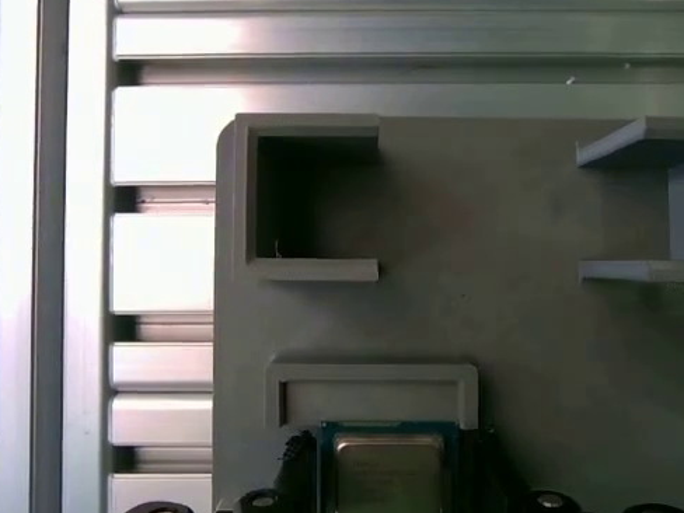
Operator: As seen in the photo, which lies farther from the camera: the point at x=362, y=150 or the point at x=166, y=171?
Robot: point at x=166, y=171
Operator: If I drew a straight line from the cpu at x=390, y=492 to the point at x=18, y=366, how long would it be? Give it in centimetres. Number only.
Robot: 12.0
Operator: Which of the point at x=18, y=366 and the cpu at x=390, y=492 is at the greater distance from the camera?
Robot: point at x=18, y=366
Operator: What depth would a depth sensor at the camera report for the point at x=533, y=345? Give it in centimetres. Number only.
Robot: 16.3
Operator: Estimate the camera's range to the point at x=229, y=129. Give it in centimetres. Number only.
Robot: 16.7
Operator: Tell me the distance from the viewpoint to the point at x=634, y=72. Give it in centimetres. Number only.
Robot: 17.0
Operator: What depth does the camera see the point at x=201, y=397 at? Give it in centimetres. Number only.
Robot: 17.5
